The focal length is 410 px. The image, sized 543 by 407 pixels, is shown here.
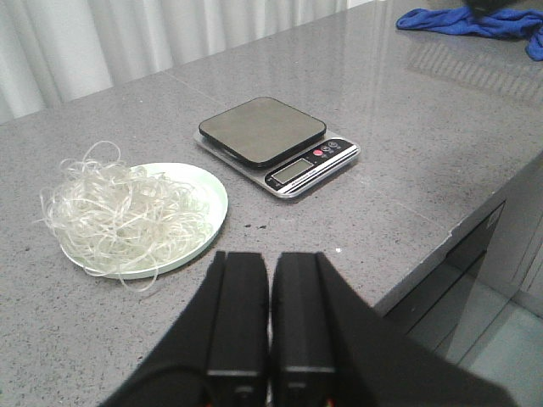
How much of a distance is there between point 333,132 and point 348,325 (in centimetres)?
56.0

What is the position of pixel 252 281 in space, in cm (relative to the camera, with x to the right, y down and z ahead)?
(-0.5, 2.3, 9.9)

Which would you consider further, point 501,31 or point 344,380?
point 501,31

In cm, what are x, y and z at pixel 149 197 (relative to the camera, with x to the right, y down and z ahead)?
(-12.3, 1.3, 42.0)

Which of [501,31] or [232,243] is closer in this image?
[232,243]

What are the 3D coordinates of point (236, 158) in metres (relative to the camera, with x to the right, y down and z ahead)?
(-0.045, -0.034, 0.525)

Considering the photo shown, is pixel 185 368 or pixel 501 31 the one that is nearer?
pixel 185 368

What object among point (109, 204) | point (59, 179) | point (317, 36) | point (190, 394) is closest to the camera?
point (190, 394)

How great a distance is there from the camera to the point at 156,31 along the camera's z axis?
0.802 meters

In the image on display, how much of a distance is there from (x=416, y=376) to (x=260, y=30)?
994 millimetres

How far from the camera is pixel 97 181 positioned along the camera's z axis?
407mm

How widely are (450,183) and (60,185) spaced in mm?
497

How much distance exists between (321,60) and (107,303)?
2.089ft

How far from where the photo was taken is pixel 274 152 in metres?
0.521

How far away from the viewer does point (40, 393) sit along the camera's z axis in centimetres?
32.9

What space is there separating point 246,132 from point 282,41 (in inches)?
18.58

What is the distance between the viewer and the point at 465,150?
1.866 ft

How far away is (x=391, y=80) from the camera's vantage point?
2.491 ft

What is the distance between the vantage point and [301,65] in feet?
2.736

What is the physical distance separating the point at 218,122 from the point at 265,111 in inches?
2.83

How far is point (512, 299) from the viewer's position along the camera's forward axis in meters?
1.343

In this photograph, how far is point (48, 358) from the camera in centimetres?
35.4

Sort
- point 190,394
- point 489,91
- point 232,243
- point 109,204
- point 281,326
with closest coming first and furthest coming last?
point 190,394, point 281,326, point 109,204, point 232,243, point 489,91
